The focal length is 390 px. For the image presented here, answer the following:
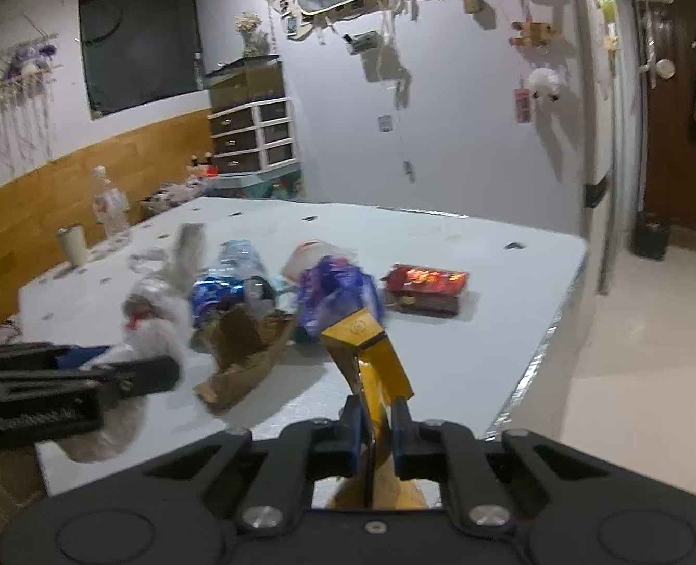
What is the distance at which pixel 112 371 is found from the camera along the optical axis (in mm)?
152

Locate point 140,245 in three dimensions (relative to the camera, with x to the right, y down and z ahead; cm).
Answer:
(-53.7, -10.3, 89.7)

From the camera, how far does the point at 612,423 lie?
996 millimetres

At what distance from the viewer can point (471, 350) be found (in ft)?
1.114

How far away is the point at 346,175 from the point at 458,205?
494 mm

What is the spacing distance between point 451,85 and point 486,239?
2.441 feet

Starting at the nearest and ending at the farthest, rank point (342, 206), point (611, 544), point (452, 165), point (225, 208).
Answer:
1. point (611, 544)
2. point (342, 206)
3. point (225, 208)
4. point (452, 165)

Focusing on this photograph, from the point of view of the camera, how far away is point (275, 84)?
4.833ft

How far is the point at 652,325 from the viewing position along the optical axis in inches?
53.51

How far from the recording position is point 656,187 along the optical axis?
85.20 inches

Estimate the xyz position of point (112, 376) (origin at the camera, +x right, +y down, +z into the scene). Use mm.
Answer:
(-108, 40, 149)

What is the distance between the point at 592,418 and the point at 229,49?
220.8cm

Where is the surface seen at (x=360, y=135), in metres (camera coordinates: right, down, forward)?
(0.040, -0.552, 1.382)

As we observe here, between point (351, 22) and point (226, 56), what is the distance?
2.646 feet

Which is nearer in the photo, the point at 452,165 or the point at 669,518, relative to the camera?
the point at 669,518

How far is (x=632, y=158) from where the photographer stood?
2.083 meters

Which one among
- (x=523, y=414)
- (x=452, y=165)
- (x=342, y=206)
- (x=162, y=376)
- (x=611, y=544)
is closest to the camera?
(x=611, y=544)

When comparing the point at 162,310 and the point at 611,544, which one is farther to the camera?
the point at 162,310

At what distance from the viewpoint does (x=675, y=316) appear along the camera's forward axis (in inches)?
54.01

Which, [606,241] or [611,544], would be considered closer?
[611,544]

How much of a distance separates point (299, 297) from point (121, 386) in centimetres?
28.7

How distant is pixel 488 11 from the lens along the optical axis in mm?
860

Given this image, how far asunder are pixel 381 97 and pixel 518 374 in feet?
3.917
